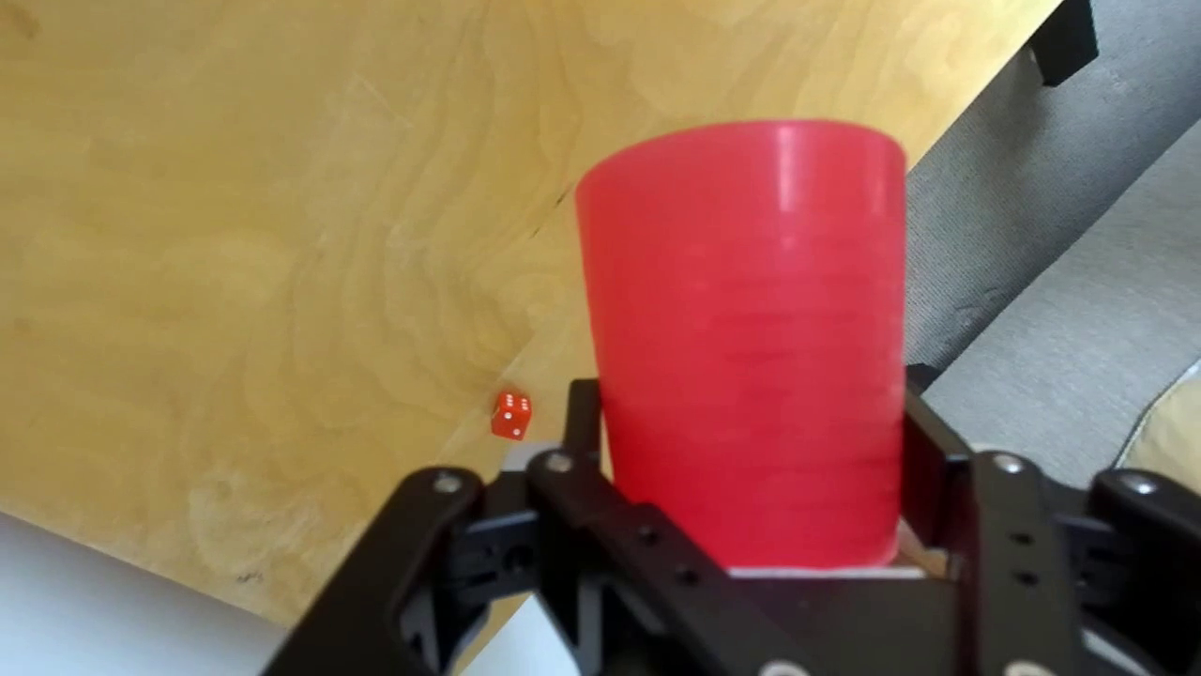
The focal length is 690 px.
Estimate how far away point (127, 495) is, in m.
0.31
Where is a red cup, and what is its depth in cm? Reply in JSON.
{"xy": [744, 214], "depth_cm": 12.0}
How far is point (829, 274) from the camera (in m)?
0.12
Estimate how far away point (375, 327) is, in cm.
29.9
